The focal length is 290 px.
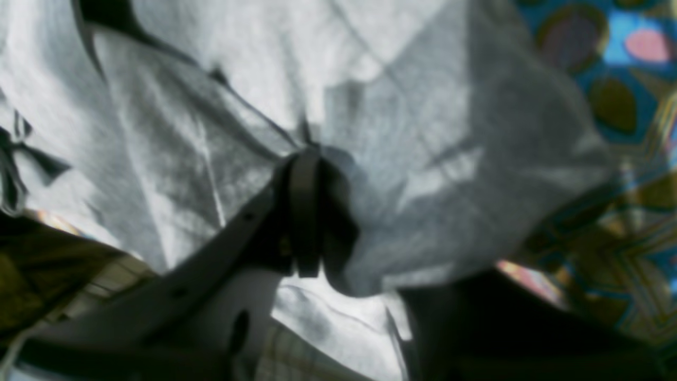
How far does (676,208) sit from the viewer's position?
0.241ft
